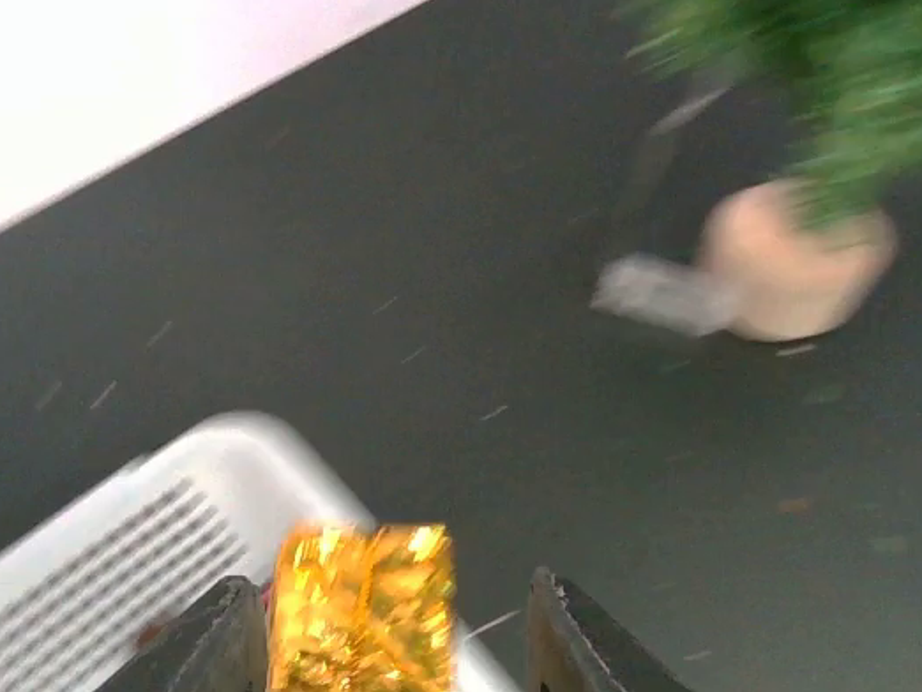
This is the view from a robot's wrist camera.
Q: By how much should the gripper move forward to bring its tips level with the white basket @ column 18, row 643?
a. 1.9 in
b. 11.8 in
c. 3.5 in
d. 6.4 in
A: d
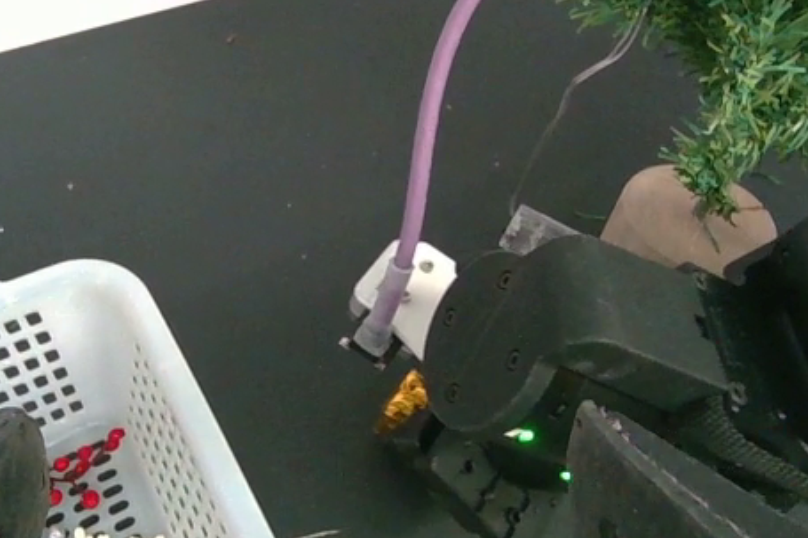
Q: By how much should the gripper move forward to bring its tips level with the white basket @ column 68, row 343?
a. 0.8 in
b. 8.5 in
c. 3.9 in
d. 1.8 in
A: b
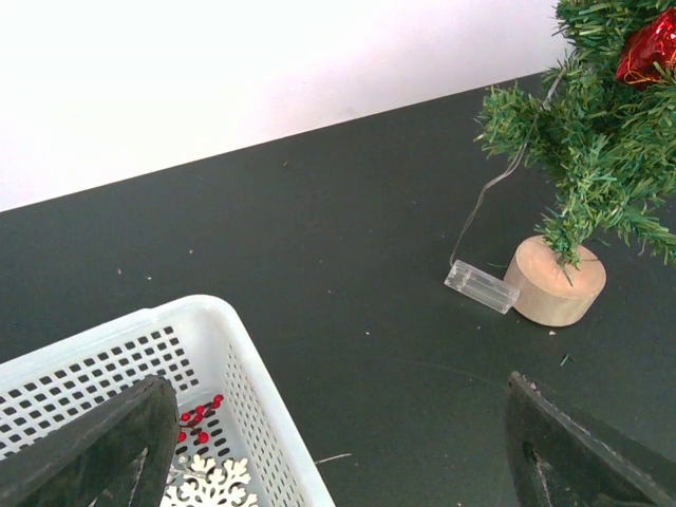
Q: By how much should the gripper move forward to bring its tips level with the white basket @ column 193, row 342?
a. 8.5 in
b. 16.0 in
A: a
